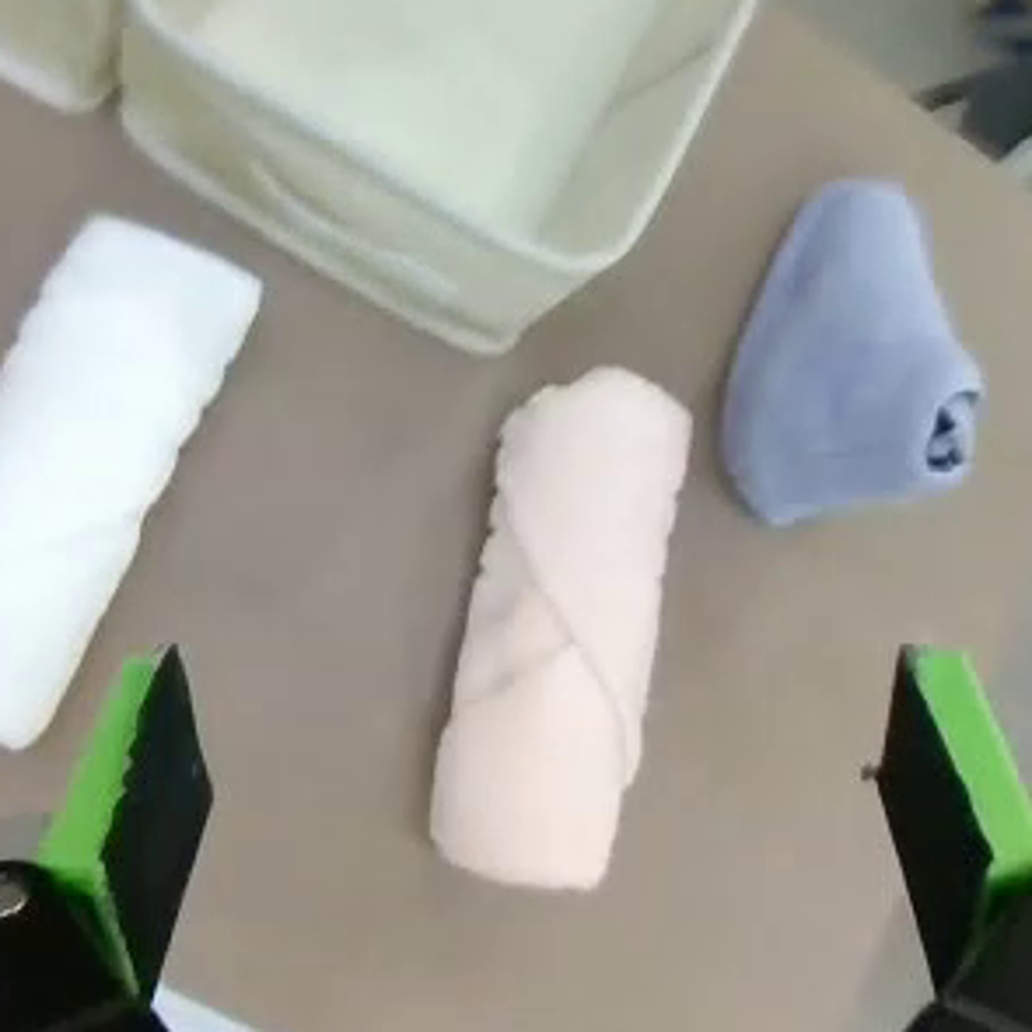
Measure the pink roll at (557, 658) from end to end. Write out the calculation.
Physical span ≈ 22.8 cm
Opposite edges: (513, 886), (614, 368)
Apparent span = √((614 − 513)² + (886 − 368)²) = 528 px
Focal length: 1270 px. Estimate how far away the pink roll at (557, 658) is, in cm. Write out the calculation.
Distance from the camera = focal length × physical span / apparent span = 1270 × 22.8 / 528 = 54.8 cm
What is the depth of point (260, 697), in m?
0.545
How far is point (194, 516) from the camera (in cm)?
55.1
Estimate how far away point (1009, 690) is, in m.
1.742
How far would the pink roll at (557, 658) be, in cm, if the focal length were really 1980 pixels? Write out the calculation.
Distance from the camera = focal length × physical span / apparent span = 1980 × 22.8 / 528 = 85.5 cm
